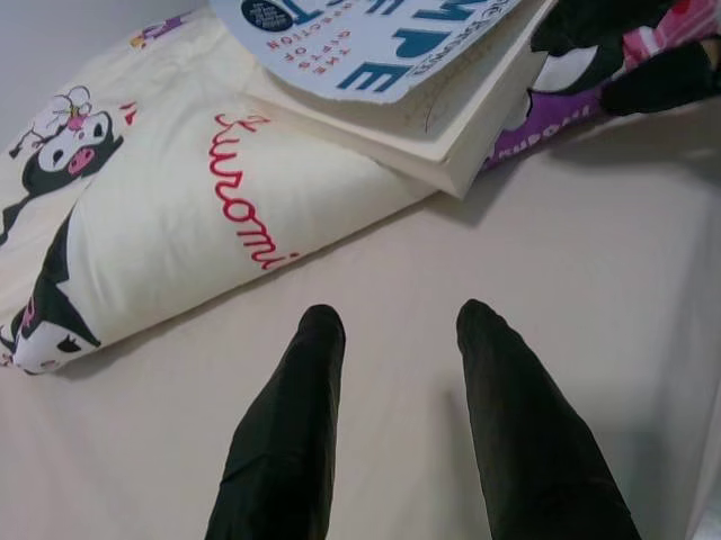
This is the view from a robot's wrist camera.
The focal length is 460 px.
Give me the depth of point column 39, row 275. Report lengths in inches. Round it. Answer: About 13 in.
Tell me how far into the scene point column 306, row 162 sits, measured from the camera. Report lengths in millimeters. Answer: It's about 276 mm away.
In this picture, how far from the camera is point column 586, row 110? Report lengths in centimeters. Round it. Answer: Depth: 25 cm.
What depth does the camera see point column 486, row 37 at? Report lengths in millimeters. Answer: Depth: 226 mm.
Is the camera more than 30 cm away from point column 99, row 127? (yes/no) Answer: Yes
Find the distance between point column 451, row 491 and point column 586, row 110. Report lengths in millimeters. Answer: About 210 mm apart.
